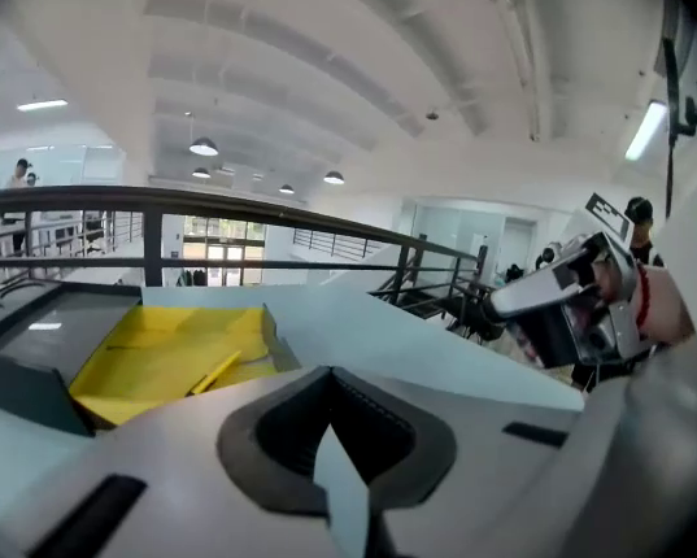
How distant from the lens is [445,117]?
3116 mm

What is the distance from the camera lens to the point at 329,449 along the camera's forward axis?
0.157 metres

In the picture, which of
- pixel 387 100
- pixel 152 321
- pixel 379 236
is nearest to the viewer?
pixel 152 321

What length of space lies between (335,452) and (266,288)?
49.5 cm

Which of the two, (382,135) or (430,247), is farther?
(382,135)

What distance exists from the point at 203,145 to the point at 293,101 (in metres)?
2.104

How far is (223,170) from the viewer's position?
4.918 m

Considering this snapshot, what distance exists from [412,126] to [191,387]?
535.5cm

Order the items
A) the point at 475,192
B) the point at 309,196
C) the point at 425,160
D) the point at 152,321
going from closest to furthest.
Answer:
the point at 152,321 < the point at 475,192 < the point at 425,160 < the point at 309,196

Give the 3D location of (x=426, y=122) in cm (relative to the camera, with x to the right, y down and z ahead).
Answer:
(178.2, -340.5, 349.7)

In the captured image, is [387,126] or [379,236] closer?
[379,236]

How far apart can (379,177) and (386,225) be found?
4.553 feet

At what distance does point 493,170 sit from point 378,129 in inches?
111.82

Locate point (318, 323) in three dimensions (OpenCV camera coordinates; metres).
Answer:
(-0.064, 0.098, 0.416)

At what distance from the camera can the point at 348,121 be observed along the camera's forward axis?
12.686 feet

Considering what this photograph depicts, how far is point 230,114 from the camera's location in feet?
10.102

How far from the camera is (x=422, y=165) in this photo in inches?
172.24

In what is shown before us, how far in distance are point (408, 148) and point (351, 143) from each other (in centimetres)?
153.8

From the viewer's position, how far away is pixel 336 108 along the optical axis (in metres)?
3.435

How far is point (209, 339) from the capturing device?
0.251 m

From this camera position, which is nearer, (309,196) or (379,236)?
(379,236)

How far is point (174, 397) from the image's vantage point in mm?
141

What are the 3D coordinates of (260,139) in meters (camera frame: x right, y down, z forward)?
(-2.263, -3.717, 4.181)
